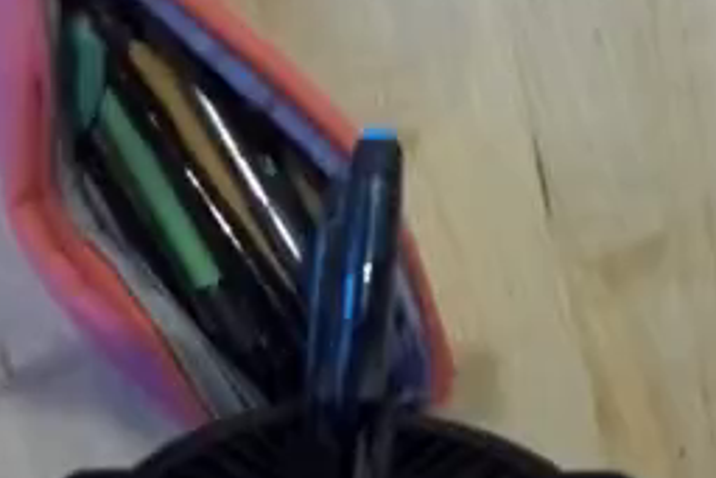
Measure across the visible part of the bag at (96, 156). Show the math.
Real span ≈ 8.9 cm
Edges: (16, 231), (242, 23)
Span in pixels = √((242 − 16)² + (231 − 23)²) = 307 px
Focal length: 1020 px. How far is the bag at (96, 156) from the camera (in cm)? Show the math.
Distance from the camera = focal length × real span / span in pixels = 1020 × 8.9 / 307 = 29.6 cm
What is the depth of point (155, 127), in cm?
34.1
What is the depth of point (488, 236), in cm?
39.5
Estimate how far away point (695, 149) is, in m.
0.407
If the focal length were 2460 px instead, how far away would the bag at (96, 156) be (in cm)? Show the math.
Distance from the camera = focal length × real span / span in pixels = 2460 × 8.9 / 307 = 71.3 cm
